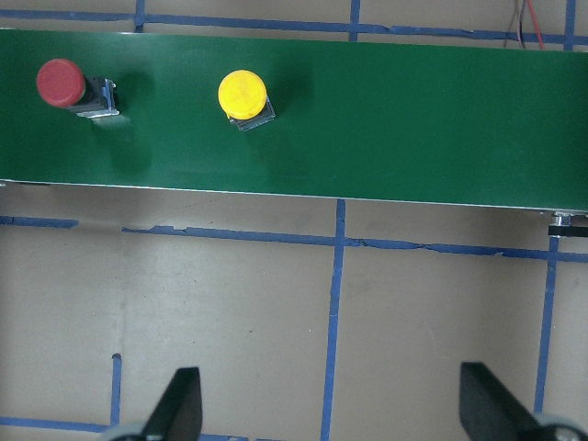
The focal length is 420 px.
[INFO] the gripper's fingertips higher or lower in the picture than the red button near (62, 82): Lower
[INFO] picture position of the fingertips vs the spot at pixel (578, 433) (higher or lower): Higher
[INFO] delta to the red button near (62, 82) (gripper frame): 20.5 cm to the left, 15.4 cm up and 20.4 cm forward
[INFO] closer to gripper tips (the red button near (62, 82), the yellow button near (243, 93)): The yellow button
